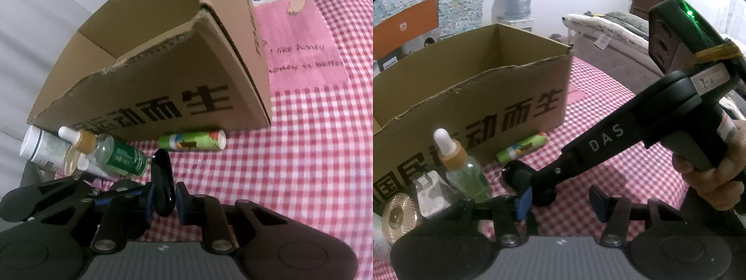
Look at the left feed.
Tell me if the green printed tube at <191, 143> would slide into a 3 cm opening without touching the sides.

Yes.

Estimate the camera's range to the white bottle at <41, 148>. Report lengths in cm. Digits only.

23.1

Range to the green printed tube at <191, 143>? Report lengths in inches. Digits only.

6.3

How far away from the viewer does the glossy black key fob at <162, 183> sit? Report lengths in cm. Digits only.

13.1

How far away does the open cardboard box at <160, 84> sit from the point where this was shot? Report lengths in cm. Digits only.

10.6

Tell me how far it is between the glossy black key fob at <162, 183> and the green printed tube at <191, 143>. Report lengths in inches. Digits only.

1.8

